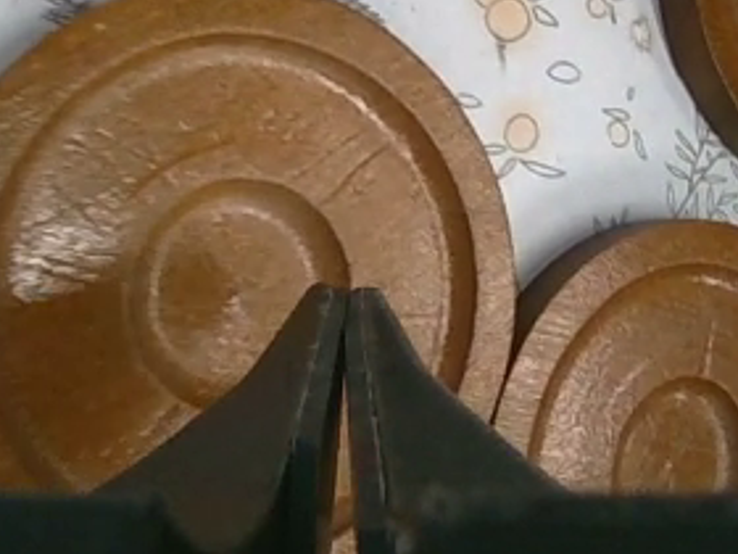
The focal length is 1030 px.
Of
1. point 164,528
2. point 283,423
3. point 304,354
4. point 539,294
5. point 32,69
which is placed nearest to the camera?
point 164,528

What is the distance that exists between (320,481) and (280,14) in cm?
11.5

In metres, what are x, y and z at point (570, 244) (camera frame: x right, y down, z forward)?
(0.043, -0.007, 0.221)

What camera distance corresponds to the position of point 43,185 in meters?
0.16

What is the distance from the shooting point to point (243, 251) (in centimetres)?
18.0

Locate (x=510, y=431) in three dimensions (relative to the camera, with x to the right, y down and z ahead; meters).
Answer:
(0.027, 0.029, 0.202)

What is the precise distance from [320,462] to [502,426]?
0.12 meters

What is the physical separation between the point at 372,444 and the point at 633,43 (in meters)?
0.16

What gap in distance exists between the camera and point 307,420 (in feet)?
0.31

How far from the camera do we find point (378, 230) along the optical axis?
0.19 metres

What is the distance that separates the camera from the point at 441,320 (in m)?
0.20

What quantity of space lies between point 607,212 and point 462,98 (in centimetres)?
4.4

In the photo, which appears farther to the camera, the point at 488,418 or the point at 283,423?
the point at 488,418

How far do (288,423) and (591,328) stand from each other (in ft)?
0.42

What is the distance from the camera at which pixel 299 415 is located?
96mm

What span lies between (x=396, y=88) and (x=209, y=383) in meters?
0.06

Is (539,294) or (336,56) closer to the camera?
(336,56)

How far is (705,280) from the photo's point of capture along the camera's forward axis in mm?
226

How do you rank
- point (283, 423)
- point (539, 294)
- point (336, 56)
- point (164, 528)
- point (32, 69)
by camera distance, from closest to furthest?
1. point (164, 528)
2. point (283, 423)
3. point (32, 69)
4. point (336, 56)
5. point (539, 294)

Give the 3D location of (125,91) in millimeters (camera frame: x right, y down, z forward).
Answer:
(-40, -31, 167)

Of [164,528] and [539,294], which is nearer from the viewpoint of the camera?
[164,528]

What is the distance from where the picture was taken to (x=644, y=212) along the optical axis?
0.23 metres

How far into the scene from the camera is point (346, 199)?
0.19 metres
